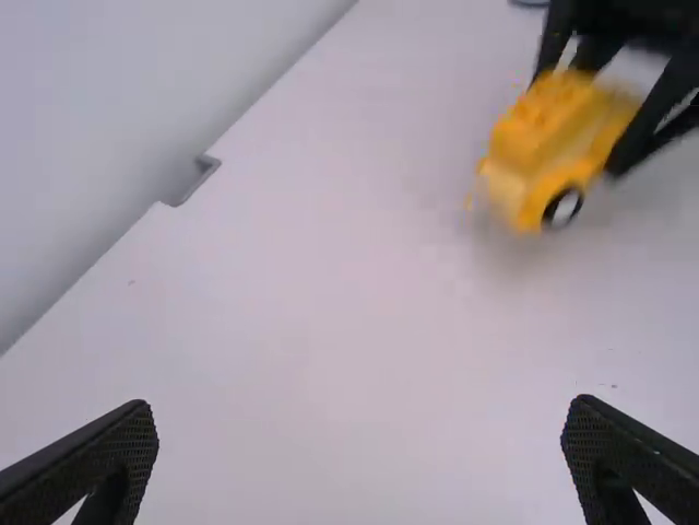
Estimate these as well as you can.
The depth of the spot at pixel (580,72) is 254mm.
Measured from the camera, the spot at pixel (671,93) is 198mm away.
Judging by eye, the spot at pixel (637,317) is 256mm from the camera.
The spot at pixel (382,123) is more remote from the camera than the spot at pixel (594,294) by 134mm.
The spot at pixel (521,234) sits 304mm from the camera.
The distance separating the spot at pixel (580,72) and the spot at pixel (637,317) is roughly 151mm.
